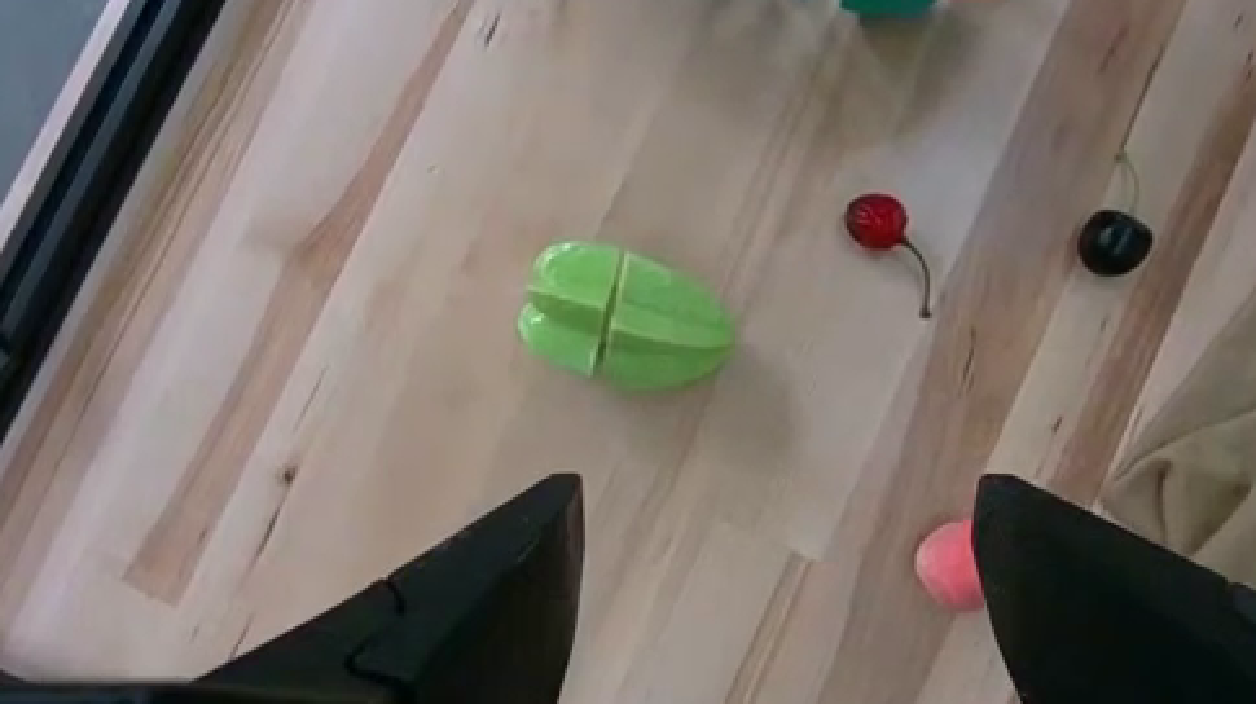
**Compared to the red cherry at (874, 218), is the dark cherry at (1114, 239) more to the left or to the right in this photo?**
Right.

**Is the width of the dark cherry at (1114, 239) greater than 10 mm? True or false?**
True.

